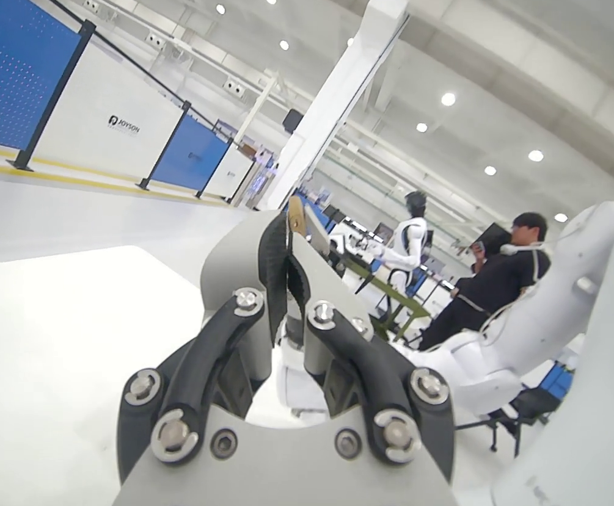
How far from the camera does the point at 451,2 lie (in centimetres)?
534.2

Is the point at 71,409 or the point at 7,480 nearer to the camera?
the point at 7,480

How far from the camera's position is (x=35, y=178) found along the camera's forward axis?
1.908 metres

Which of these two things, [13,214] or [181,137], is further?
[181,137]

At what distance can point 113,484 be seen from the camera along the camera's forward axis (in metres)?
0.285

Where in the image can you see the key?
(301, 221)

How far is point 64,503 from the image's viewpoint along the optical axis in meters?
0.241

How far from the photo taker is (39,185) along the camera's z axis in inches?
73.86

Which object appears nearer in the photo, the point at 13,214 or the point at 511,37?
the point at 13,214

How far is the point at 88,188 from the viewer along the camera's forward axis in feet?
7.708

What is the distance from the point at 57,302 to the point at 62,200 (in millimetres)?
2080

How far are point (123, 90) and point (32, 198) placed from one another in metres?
1.271

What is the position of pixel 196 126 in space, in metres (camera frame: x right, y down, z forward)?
(-1.417, -1.627, 3.590)

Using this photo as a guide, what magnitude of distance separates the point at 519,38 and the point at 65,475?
8087mm

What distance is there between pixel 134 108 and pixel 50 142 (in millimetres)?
818

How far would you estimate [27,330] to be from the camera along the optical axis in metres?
0.356

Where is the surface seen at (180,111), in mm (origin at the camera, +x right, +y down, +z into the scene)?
(-1439, -1613, 3162)

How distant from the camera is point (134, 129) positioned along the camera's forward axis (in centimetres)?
273.5
